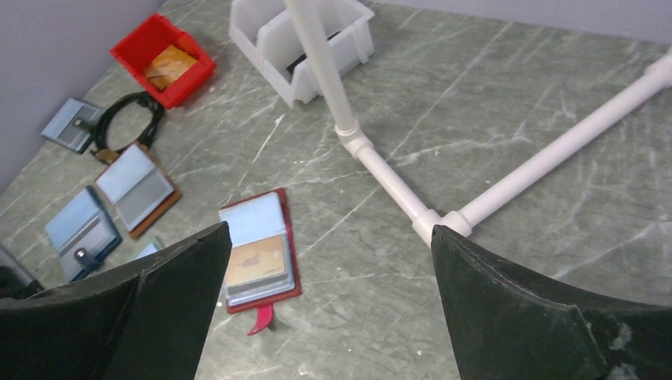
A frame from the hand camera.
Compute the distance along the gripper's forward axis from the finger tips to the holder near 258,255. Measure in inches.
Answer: 5.8in
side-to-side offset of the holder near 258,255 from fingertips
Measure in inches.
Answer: 4.2in to the left
